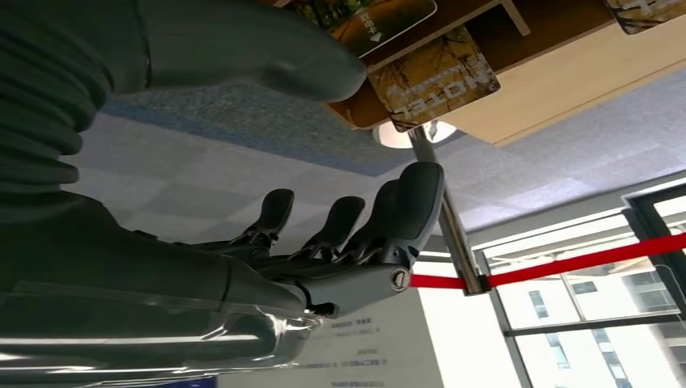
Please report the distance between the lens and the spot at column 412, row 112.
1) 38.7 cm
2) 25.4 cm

2)

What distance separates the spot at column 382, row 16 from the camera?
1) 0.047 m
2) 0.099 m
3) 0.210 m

3)

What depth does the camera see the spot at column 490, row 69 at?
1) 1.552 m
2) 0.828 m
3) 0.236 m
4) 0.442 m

3)

